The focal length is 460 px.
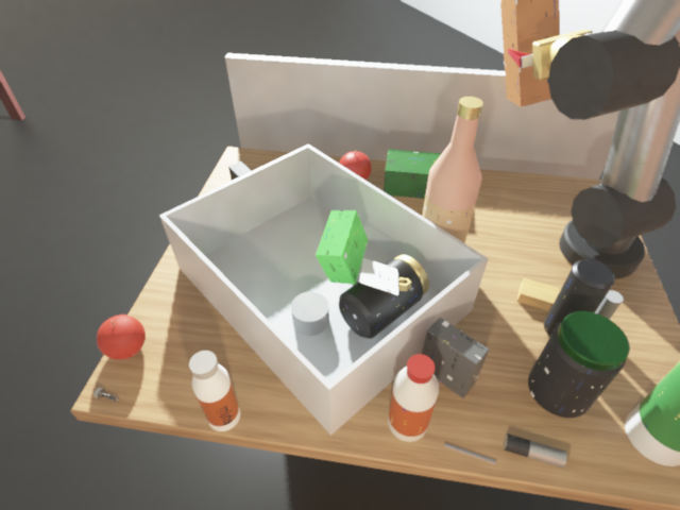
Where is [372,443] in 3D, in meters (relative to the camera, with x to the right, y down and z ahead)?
(0.041, 0.241, 0.592)

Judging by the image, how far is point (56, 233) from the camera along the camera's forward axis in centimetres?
209.8

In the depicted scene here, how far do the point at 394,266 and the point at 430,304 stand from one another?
116 mm

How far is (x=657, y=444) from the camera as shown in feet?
1.825

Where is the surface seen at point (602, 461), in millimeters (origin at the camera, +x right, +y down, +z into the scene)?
(327, 257, 575)

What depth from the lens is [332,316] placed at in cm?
73.0

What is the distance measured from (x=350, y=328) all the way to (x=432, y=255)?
0.175 m

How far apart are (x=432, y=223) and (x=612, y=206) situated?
276mm

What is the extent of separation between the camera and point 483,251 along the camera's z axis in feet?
2.736

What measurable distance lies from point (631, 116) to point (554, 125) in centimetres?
38.4

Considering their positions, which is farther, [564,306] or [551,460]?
[564,306]

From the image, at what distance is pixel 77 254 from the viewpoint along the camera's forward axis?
6.572ft

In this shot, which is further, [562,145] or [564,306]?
[562,145]

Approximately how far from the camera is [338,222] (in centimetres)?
67.5

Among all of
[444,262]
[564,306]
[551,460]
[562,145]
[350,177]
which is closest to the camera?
[551,460]

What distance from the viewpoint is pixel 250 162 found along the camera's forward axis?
103.2 cm

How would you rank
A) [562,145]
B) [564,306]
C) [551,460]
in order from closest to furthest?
[551,460] → [564,306] → [562,145]

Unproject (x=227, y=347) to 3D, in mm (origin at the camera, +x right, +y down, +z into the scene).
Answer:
(-168, 139, 692)

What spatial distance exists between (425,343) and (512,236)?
34.9cm

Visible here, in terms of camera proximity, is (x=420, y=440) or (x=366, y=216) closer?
(x=420, y=440)

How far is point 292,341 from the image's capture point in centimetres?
69.6

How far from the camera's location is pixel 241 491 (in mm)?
1331

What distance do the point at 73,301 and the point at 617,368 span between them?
1.879 meters
